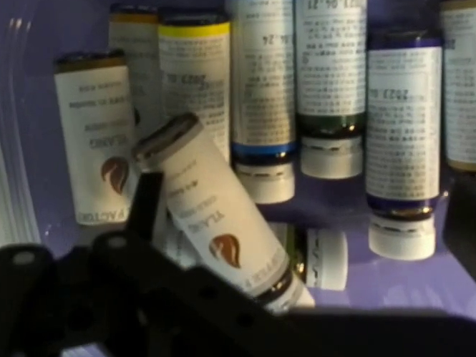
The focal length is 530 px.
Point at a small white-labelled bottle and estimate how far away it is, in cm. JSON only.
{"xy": [218, 217], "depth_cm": 15.9}
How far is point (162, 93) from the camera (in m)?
0.18
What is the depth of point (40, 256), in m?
0.11
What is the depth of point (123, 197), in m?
0.17
